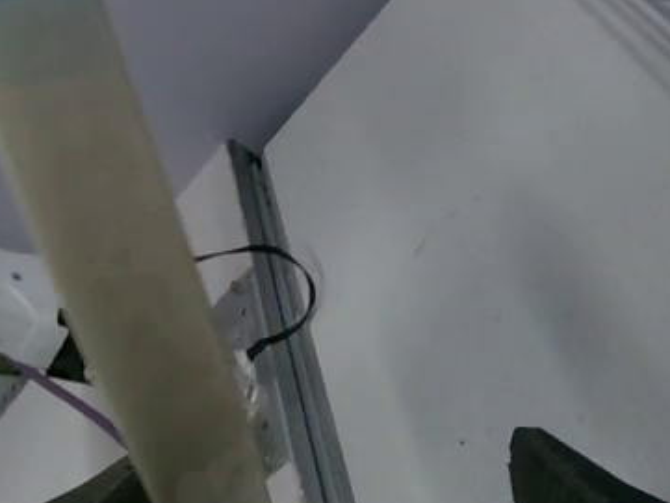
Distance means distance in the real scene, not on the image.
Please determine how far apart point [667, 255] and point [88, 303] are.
34.2 cm

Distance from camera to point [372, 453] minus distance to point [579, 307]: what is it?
7.4 cm

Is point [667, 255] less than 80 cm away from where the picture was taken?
yes

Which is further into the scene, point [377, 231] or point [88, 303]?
point [377, 231]

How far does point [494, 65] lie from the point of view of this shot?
52.8 cm

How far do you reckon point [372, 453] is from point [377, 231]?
17.1 cm

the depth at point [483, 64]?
54.0 cm

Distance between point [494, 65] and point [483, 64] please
1.4 cm

